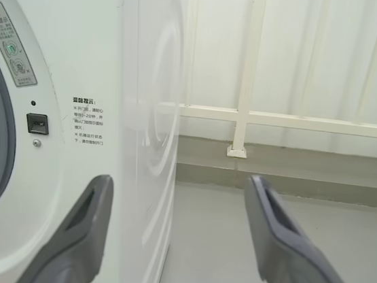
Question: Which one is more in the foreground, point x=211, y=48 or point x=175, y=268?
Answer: Point x=175, y=268.

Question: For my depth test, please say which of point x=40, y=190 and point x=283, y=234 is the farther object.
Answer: Point x=40, y=190.

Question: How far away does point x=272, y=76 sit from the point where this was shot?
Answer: 137.0 centimetres.

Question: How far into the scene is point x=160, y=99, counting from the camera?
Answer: 52.7 centimetres.

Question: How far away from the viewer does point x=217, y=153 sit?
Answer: 143.2 centimetres.

